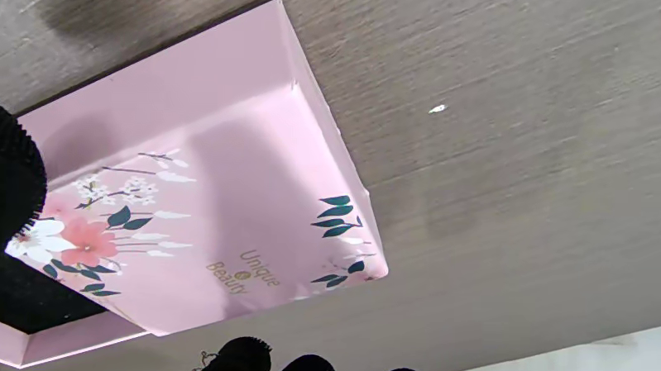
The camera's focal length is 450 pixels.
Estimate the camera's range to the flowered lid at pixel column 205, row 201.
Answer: 102 mm
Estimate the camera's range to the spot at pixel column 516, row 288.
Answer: 248 mm
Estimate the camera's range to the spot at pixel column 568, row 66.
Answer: 129 mm
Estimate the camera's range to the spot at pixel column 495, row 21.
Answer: 113 mm
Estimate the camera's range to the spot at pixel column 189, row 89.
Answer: 90 mm
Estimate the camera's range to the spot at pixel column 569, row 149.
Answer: 160 mm
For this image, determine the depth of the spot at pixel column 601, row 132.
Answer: 155 mm
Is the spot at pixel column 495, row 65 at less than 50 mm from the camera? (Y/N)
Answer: N
